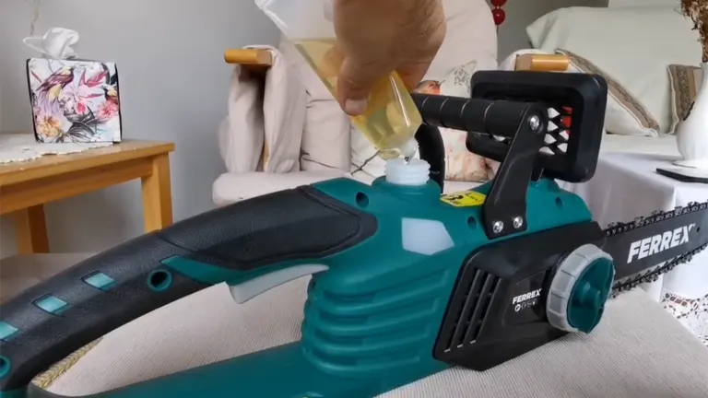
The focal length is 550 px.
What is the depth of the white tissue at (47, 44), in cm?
110.1
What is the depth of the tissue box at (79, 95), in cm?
110.1
